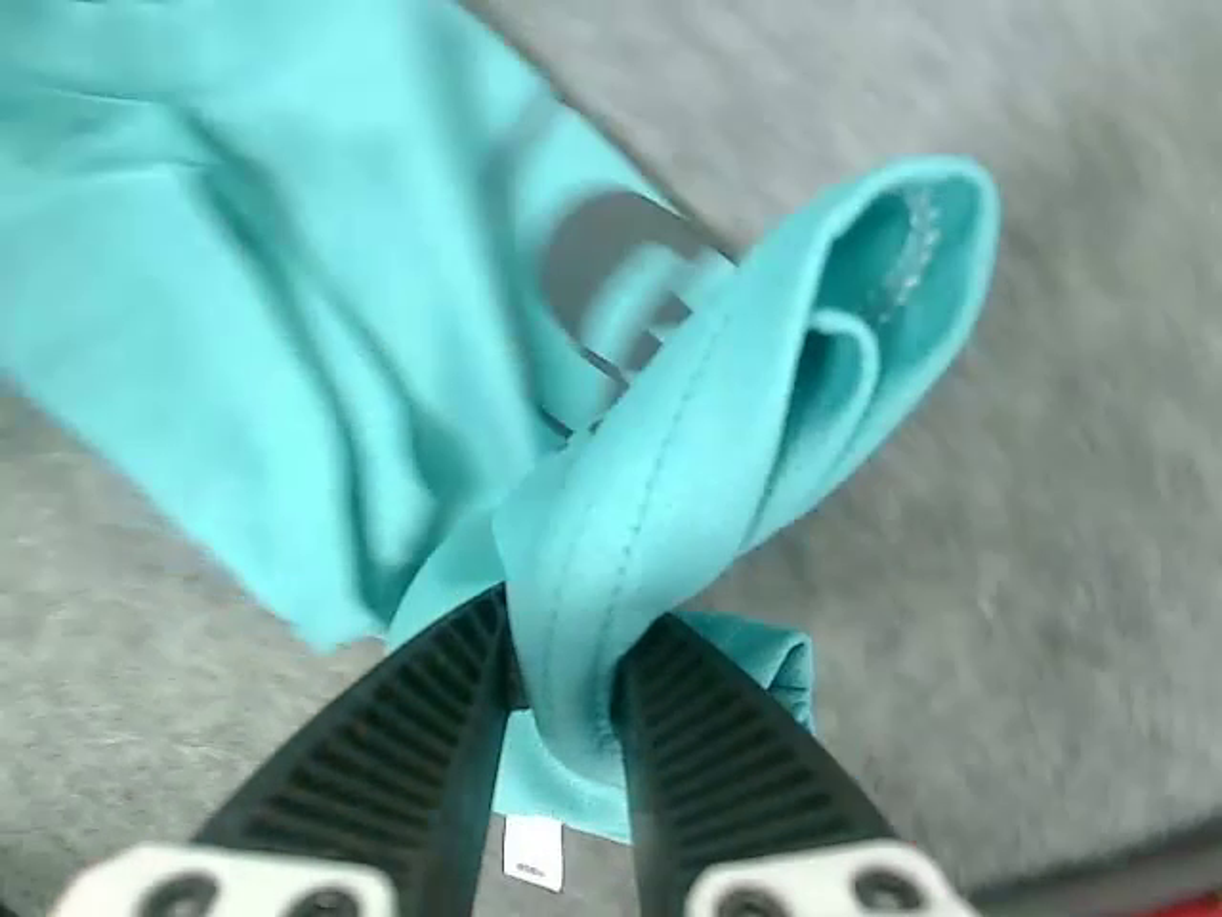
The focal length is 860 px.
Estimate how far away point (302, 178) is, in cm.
20.4
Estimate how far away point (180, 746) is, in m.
0.25
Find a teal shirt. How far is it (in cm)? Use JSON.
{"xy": [340, 285], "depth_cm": 21.2}
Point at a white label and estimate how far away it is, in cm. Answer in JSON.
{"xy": [531, 835], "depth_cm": 26.6}
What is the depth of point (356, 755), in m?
0.09
